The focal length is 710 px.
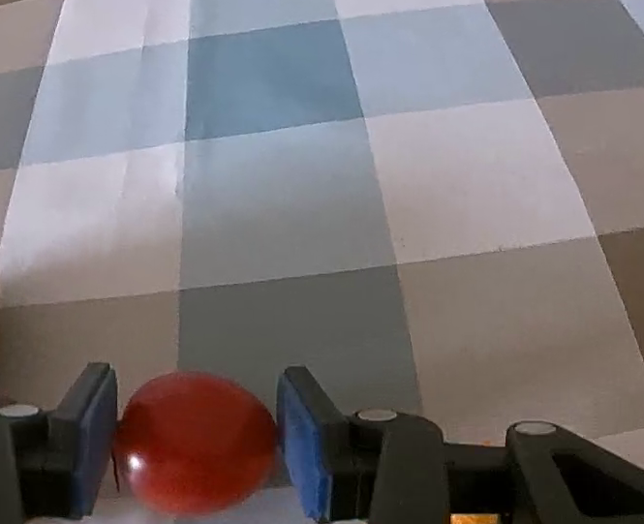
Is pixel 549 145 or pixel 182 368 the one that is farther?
pixel 549 145

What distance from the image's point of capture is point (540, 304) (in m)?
0.197

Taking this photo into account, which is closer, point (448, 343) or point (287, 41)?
point (448, 343)

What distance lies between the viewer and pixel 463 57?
264 mm

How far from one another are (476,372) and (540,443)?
0.100 metres

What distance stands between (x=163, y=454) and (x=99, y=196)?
132 millimetres

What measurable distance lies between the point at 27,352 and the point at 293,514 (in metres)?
0.091

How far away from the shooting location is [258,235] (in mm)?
219

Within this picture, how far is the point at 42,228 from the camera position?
22.6 cm

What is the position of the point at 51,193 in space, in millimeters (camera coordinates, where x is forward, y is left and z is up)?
(237, 93, 23)

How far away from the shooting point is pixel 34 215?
0.230m

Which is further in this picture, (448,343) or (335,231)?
(335,231)

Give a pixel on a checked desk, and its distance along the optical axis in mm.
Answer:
[278,114], 251 mm

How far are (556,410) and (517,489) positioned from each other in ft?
0.338

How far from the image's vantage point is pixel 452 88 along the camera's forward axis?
0.831 feet

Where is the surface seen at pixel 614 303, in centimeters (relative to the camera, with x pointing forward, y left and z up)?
(19.5, -8.4, -1.3)

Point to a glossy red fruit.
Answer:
(198,441)

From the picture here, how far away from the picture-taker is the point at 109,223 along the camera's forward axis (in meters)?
0.226

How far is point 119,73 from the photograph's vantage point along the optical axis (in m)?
0.275
